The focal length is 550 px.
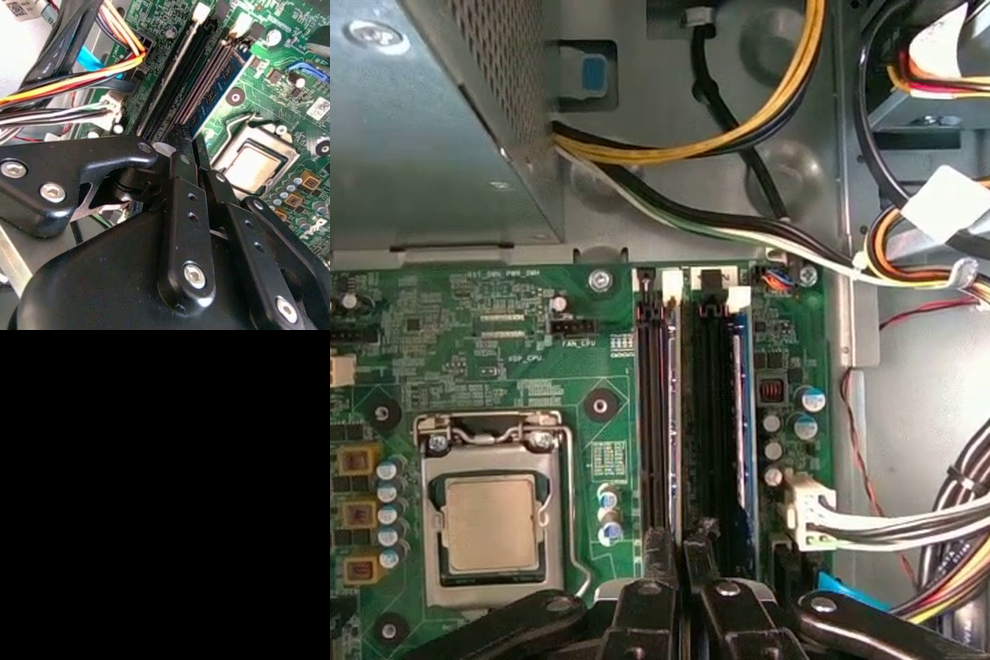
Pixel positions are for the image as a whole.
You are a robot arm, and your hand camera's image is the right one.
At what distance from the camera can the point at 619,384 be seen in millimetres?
189

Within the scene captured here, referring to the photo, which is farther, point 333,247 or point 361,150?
point 333,247

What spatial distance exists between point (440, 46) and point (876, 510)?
0.206 meters

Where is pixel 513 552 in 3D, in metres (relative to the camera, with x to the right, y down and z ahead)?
(-0.049, 0.075, 0.180)

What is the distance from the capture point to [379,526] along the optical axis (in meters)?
0.181

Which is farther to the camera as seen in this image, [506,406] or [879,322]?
[879,322]

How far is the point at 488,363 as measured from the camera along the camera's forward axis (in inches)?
7.35

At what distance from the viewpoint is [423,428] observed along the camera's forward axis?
18.1 cm

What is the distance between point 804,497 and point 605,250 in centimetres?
10.8

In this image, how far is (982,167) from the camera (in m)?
0.206

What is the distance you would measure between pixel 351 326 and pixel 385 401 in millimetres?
28

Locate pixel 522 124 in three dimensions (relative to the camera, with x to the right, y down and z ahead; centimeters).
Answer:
(-3.1, -4.5, 12.0)

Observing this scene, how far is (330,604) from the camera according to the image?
0.593 ft

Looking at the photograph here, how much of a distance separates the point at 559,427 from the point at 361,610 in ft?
0.306

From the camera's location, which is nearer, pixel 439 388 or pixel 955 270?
pixel 955 270

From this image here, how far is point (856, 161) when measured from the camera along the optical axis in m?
0.202

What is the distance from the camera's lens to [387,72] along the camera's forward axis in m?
0.068
